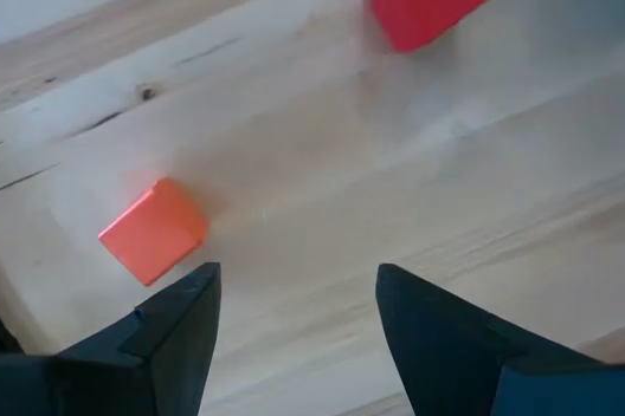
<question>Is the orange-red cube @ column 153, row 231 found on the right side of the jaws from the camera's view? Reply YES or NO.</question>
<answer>NO</answer>
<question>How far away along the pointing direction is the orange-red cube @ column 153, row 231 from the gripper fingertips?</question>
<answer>4.0 cm</answer>
